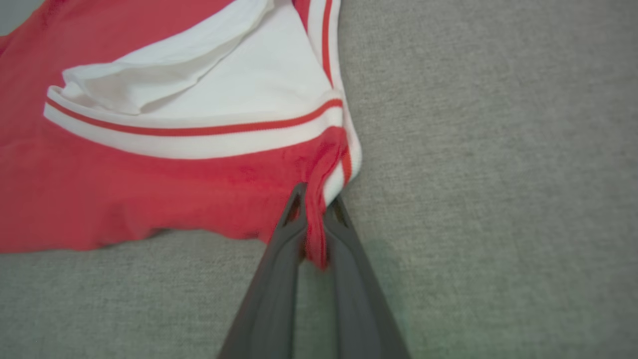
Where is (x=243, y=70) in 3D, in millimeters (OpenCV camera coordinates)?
(-36, -52, 119)

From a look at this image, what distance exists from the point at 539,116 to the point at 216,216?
134mm

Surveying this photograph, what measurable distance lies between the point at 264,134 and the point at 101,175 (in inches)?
3.29

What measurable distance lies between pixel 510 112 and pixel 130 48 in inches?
8.28

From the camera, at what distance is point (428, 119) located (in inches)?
3.93

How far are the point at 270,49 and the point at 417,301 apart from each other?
0.415 feet

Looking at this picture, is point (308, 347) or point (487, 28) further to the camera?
point (487, 28)

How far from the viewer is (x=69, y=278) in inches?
4.36

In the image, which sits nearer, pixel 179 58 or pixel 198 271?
pixel 198 271

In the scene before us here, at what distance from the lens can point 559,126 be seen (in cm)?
8.9

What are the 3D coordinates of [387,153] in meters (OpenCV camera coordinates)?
(0.028, -0.009, 0.098)

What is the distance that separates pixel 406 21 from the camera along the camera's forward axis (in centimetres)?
12.0

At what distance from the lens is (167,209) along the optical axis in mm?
102

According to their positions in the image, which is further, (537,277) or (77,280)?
(77,280)

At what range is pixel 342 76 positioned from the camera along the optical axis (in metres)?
0.115

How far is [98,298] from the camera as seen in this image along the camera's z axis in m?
0.105

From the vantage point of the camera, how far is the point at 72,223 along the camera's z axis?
0.112 m

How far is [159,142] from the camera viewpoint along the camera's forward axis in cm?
11.2

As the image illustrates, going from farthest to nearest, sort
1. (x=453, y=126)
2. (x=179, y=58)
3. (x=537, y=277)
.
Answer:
(x=179, y=58) → (x=453, y=126) → (x=537, y=277)

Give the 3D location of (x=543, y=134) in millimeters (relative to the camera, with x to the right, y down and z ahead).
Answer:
(86, -16, 89)

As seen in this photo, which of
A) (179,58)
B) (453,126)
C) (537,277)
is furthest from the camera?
(179,58)

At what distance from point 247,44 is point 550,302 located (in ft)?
0.536

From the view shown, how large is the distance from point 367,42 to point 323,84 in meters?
0.036
